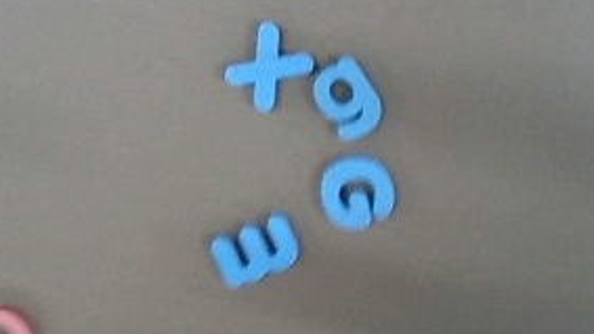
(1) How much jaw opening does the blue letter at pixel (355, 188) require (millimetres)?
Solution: approximately 32 millimetres
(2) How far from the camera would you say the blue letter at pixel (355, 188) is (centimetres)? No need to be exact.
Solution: approximately 37 centimetres
